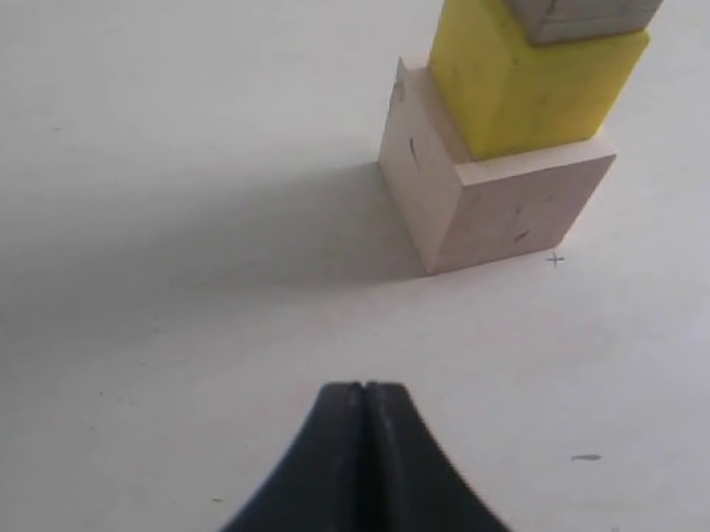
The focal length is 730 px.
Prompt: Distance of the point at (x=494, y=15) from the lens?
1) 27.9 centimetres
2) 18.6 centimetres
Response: 1)

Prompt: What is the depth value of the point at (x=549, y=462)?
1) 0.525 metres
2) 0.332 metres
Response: 2)

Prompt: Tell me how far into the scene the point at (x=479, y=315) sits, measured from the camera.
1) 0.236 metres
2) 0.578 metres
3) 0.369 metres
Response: 3)

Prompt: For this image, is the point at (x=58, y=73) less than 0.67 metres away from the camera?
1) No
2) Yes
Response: 2)

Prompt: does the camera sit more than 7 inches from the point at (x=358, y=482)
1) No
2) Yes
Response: 1)

